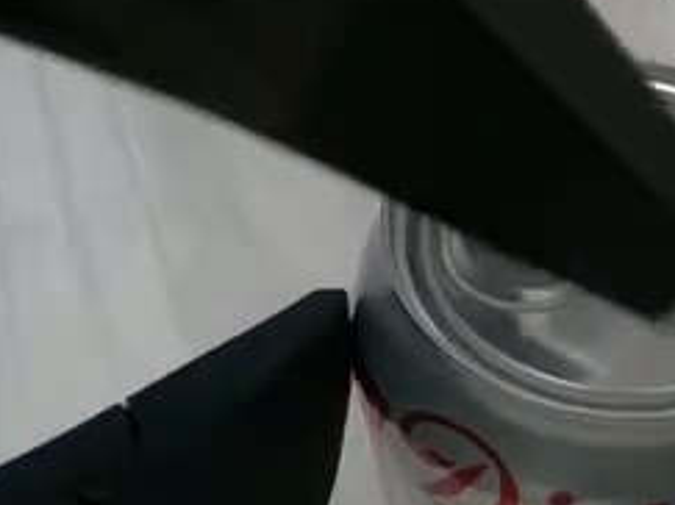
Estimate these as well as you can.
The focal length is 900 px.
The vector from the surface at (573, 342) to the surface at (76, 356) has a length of 184 mm.
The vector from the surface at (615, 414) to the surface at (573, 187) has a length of 26 mm.
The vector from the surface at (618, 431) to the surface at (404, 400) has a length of 24 mm.
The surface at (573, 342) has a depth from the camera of 97 mm.
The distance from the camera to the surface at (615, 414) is 91 mm.
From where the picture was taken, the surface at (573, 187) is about 80 mm away.
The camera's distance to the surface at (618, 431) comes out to 91 mm.
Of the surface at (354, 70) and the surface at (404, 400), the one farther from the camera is the surface at (404, 400).
